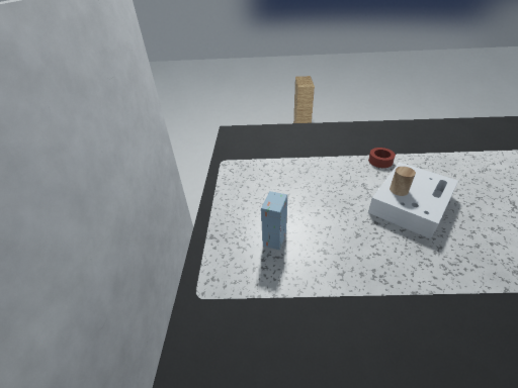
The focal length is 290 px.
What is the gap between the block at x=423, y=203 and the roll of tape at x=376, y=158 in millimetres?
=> 29
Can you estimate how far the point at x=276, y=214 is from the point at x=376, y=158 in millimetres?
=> 298
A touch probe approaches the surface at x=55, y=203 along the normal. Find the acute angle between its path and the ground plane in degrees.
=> 0
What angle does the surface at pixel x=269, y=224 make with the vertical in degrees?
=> 0
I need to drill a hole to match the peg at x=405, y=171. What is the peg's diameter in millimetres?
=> 29
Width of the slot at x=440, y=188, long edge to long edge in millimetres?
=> 12
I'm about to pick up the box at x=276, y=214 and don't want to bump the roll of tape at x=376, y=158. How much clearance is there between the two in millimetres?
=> 255
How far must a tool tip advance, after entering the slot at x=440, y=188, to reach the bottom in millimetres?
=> 22
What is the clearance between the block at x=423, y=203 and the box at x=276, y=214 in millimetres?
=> 143
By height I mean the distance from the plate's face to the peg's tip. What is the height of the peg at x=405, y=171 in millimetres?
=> 38
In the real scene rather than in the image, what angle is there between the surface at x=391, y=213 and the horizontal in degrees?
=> 90
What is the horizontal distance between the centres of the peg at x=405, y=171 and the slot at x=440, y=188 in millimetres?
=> 67
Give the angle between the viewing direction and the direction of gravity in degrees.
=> 50
